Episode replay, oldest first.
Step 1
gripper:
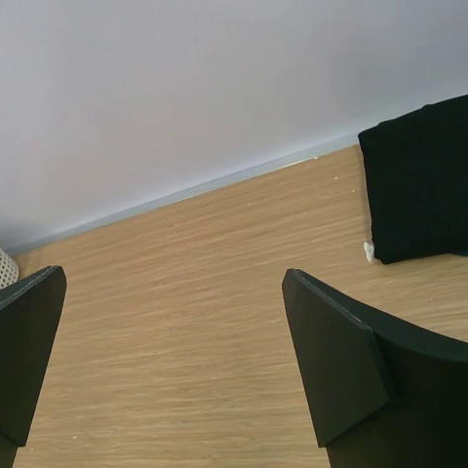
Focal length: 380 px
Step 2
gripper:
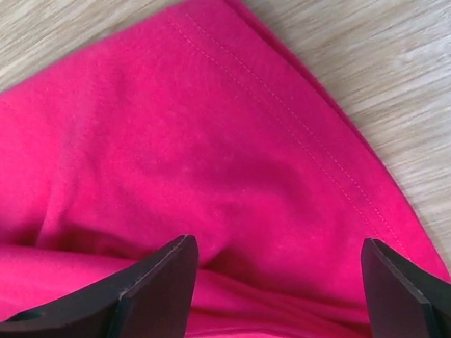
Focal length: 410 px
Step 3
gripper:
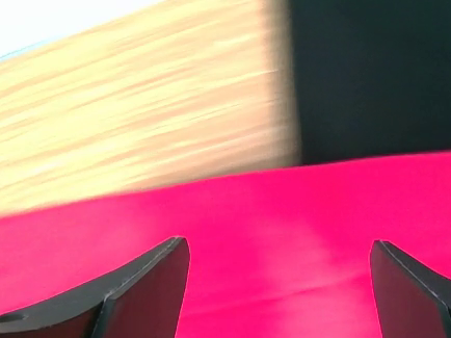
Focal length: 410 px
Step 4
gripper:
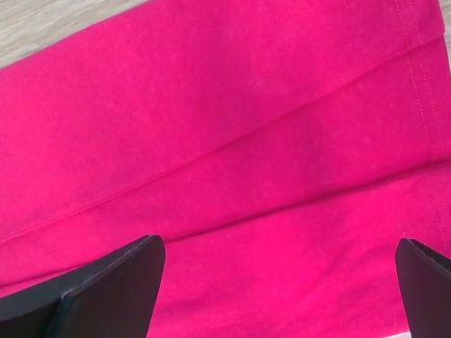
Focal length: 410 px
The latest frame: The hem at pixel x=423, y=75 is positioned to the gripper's right.
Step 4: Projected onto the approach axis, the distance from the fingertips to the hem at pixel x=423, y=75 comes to 13.3cm.
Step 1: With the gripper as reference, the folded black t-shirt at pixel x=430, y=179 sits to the right.
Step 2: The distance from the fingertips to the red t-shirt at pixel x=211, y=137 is 6.3cm.
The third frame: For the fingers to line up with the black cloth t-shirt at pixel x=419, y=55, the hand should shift 9.0cm to the right.
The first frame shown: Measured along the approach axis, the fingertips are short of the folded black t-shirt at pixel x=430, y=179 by 25.5cm.
